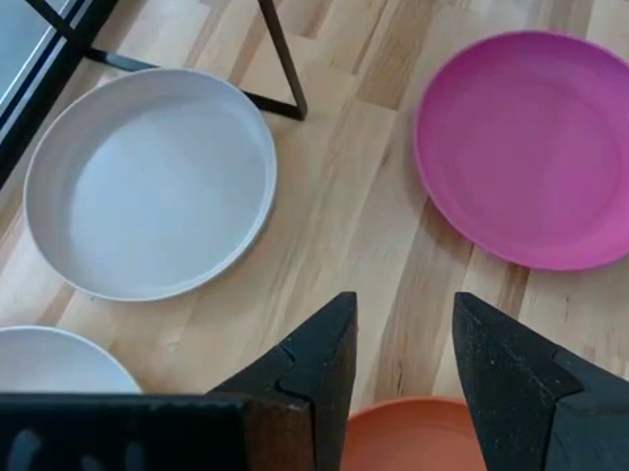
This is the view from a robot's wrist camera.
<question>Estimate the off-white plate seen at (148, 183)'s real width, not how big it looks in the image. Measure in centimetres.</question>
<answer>18.6 cm</answer>
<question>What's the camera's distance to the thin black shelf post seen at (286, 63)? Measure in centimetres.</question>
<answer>28.0 cm</answer>
